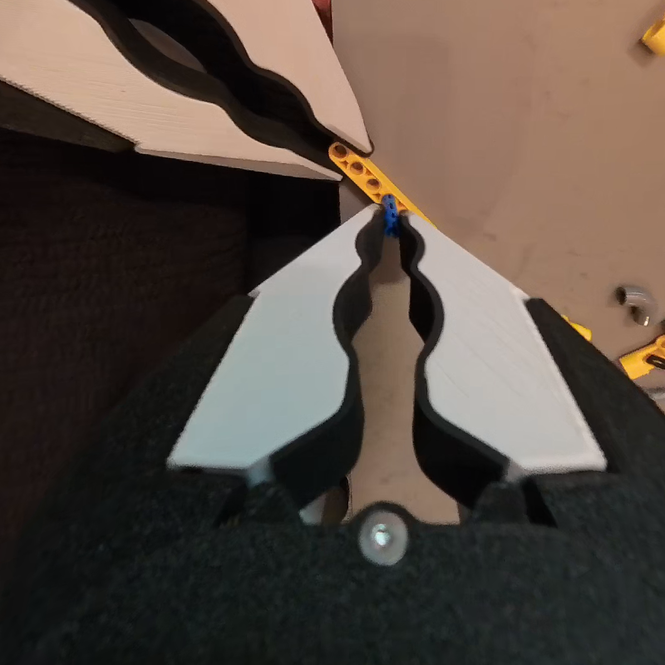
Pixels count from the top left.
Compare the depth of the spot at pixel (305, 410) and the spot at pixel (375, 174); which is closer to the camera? Closer: the spot at pixel (305, 410)
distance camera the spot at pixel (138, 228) Estimated at 6.5 inches.
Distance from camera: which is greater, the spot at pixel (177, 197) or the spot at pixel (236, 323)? That's the spot at pixel (177, 197).
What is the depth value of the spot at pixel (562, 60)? The camera is 4.7 inches from the spot at pixel (562, 60).
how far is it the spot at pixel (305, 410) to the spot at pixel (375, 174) Estimated: 3.9 inches.
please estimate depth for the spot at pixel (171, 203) It's roughly 6.7 inches from the lens.
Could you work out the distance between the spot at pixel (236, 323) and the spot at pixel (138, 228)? Roughly 3.7 inches in a straight line.
